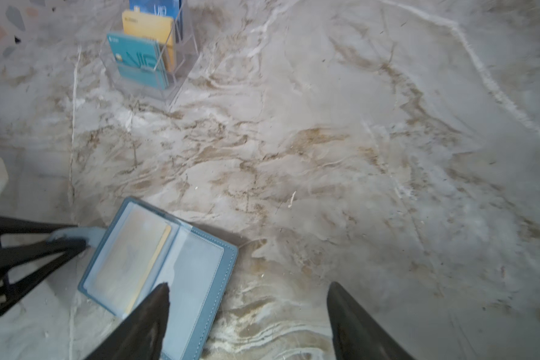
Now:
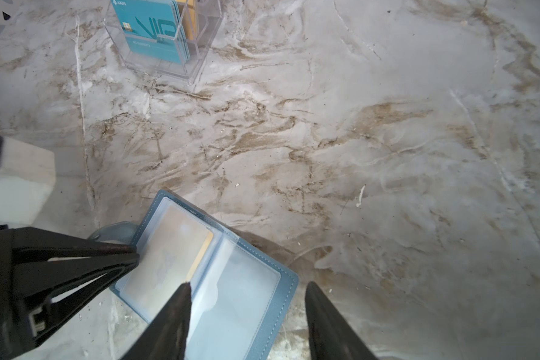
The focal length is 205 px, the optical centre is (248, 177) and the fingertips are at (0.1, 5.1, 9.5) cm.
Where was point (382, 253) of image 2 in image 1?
[305, 245]
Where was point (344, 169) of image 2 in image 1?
[281, 177]
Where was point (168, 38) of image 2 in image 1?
[149, 69]
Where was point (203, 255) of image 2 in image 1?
[162, 245]
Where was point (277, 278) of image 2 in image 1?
[221, 252]
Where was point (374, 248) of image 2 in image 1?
[299, 241]
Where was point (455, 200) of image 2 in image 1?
[361, 204]
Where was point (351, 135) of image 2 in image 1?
[289, 151]
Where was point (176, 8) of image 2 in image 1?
[157, 47]
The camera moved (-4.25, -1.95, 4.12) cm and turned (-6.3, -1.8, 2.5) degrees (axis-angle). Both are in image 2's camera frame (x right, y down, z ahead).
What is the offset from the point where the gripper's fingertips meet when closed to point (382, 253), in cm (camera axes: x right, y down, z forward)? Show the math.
Match in image 1: (305, 245)
Lens distortion: small
Corrected for the turn = (305, 245) rotated by (6.3, 1.8, -2.5) degrees = (313, 219)
Disparity in x = 313 - 382 = -69 px
Pixels from centre = 313 - 248 = 65 px
Depth = (focal length × move right - pixels from centre × move ahead) / disparity = (205 × (-4.25) - 65 × 4.12) / (-69) = (-871.25 - 267.8) / (-69) = -1139.05 / (-69) = 16.5 cm
Right of the camera ≈ 10.8 cm
Down from the camera ≈ 5.7 cm
From the fingertips = (right, down, depth) - fingertips = (10.8, 5.7, 16.5) - (0.1, 5.1, 9.5) = (10.7, 0.6, 7.0) cm
Would the fingertips close on that exact spot? no
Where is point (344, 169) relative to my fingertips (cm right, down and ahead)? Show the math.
Match in image 1: (281, 177)
Lens distortion: small
Corrected for the turn = (281, 177) rotated by (6.3, 1.8, -2.5) degrees = (287, 153)
Disparity in x = 287 - 344 = -57 px
Pixels from centre = 287 - 248 = 39 px
Depth = (focal length × move right - pixels from centre × move ahead) / disparity = (205 × (-4.25) - 39 × 4.12) / (-57) = (-871.25 - 160.68) / (-57) = -1031.93 / (-57) = 18.1 cm
Right of the camera = (x - centre x) × depth / focal length = (344 - 248) × 18.1 / 205 = 8.5 cm
Down from the camera = (y - centre y) × depth / focal length = (169 - 177) × 18.1 / 205 = -0.7 cm
From the fingertips = (right, down, depth) - fingertips = (8.5, -0.7, 18.1) - (0.1, 5.1, 9.5) = (8.4, -5.8, 8.6) cm
Would the fingertips close on that exact spot? no
